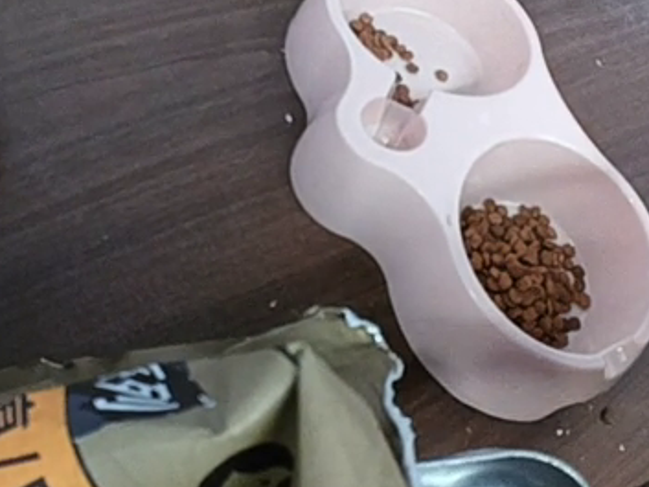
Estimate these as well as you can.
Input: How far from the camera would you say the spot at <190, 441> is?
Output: Approx. 86 millimeters
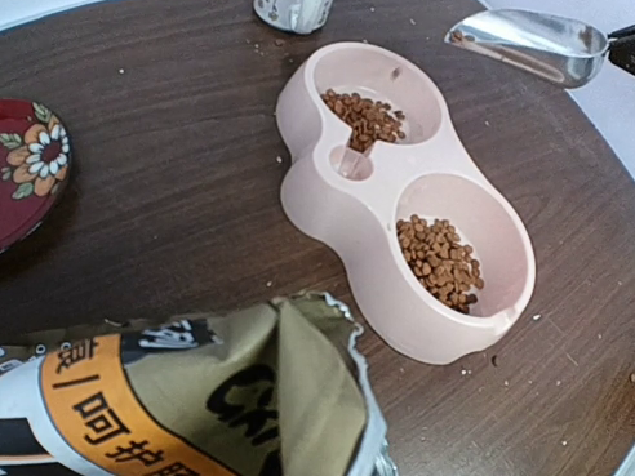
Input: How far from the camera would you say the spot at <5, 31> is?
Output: Approx. 355 millimeters
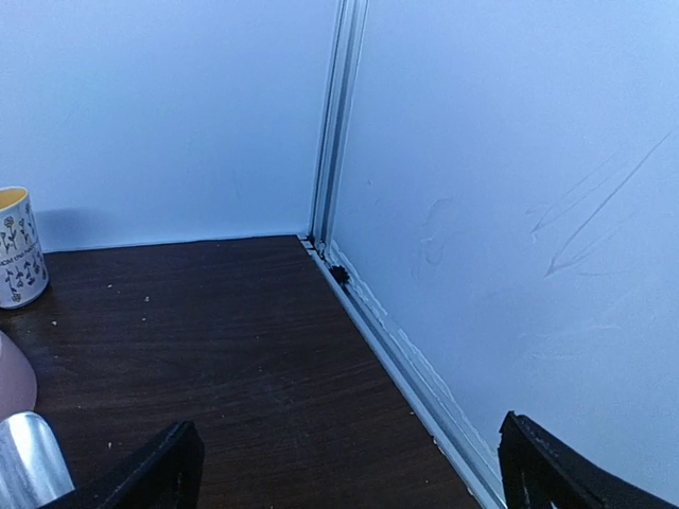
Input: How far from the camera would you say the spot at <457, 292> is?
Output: Approx. 326 millimeters
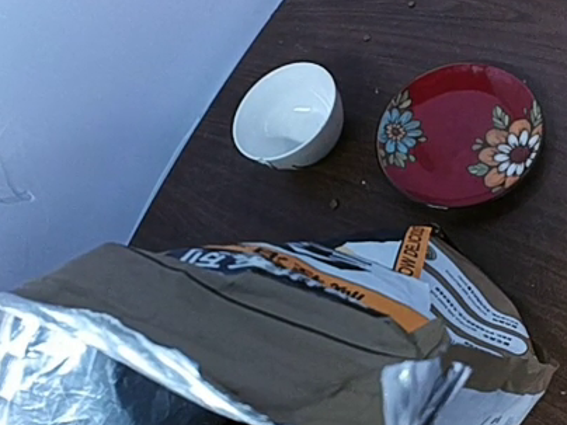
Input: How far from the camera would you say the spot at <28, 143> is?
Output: Approx. 531 millimeters
